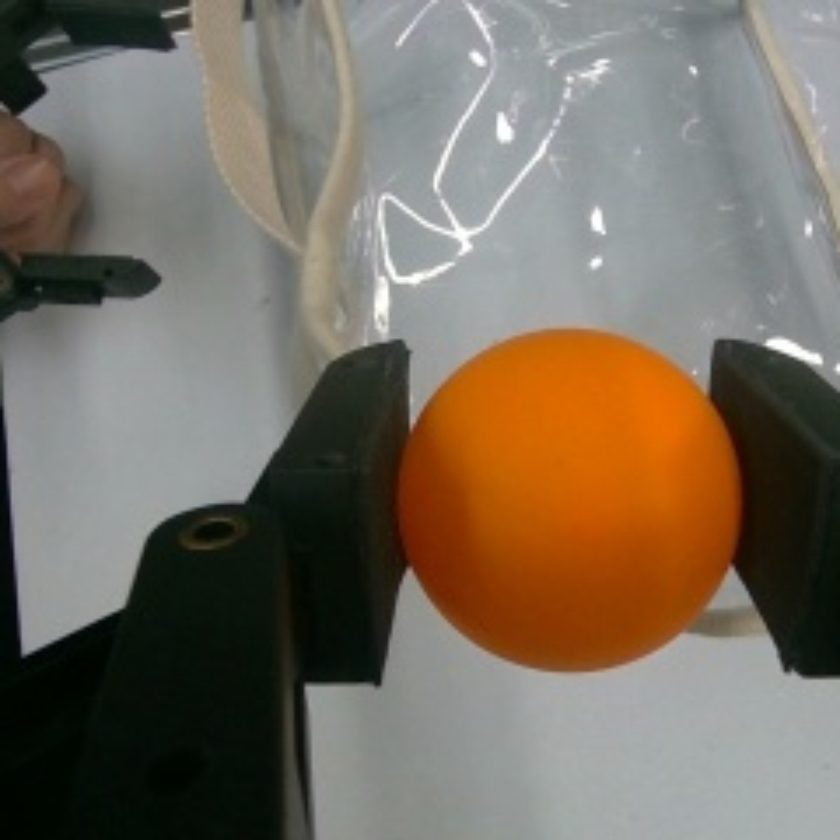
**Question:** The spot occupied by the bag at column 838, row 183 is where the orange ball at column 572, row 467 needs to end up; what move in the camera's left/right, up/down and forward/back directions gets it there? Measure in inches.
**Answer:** right: 5.6 inches; up: 4.4 inches; forward: 9.9 inches

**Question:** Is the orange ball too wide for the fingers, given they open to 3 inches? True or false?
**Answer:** false

